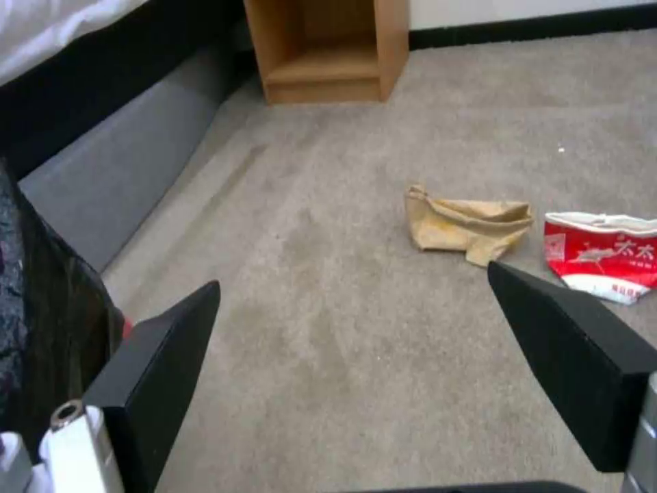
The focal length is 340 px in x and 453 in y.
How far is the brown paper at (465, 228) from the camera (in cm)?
49.4
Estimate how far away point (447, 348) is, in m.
0.439
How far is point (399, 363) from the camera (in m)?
0.440
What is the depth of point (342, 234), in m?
0.623
